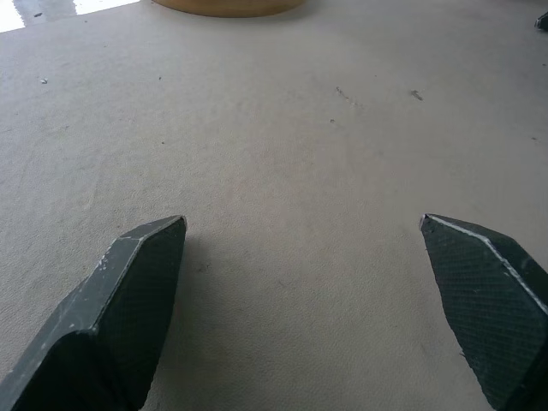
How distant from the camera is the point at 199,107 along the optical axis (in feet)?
0.470

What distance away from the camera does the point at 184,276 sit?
97 millimetres

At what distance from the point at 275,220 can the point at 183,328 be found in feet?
0.142

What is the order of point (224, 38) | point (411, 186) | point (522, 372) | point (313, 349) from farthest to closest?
point (224, 38) > point (411, 186) > point (313, 349) > point (522, 372)

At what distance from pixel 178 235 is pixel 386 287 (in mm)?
62

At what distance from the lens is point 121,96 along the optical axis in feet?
0.472

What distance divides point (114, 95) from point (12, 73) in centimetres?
5.0

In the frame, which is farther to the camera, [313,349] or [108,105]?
[108,105]

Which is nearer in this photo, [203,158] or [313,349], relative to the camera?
[313,349]

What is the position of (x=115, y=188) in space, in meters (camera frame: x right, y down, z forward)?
(-0.054, -0.006, 0.113)

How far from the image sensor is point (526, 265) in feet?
0.214

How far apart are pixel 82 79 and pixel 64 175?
60mm

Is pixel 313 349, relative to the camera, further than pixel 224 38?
No

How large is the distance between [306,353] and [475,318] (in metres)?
0.041

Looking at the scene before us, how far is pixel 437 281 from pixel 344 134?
0.239ft

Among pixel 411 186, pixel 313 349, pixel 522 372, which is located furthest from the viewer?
pixel 411 186

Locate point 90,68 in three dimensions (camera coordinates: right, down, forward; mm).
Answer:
(-86, -65, 155)

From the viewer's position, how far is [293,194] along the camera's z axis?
0.118 metres

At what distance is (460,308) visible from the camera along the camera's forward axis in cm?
8.0

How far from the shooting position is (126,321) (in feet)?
0.212

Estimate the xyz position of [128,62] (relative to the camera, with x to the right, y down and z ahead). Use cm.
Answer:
(-7.1, -7.0, 16.0)

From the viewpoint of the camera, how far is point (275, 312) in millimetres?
92

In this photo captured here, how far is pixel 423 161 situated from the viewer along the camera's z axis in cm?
13.2
